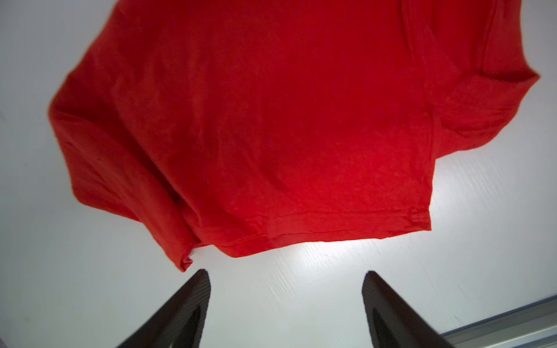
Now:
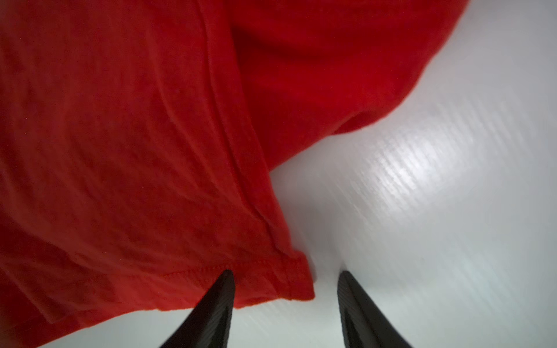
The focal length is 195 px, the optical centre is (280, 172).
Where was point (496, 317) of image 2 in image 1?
[501, 243]
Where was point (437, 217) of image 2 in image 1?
[479, 192]
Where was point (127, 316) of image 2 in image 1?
[295, 246]
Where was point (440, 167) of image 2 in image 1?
[481, 172]
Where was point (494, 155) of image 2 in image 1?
[500, 169]
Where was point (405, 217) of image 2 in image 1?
[466, 191]
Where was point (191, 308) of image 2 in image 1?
[345, 238]
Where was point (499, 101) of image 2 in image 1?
[502, 150]
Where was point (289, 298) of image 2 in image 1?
[408, 230]
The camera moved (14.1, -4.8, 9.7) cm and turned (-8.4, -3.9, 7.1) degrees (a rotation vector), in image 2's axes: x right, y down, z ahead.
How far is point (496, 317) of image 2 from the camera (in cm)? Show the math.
In image 1: (501, 243)
Lens distortion: small, but non-square pixels can throw off triangulation
Depth by eye: about 8.3 cm
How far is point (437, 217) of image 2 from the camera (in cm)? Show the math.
In image 1: (479, 192)
Lens distortion: small
Without the rotation = (479, 192) rotated by (8.4, 3.9, -7.1) degrees = (509, 136)
Shift in y = 136 - 217 = -81 px
Pixels from centre = 136 - 172 = -36 px
Depth = (focal length * move down - pixels from centre * move ahead) / shift = (195 * (-4.8) - (-36) * 9.7) / (-81) = (-936 - (-349.2)) / (-81) = -586.8 / (-81) = 7.2 cm
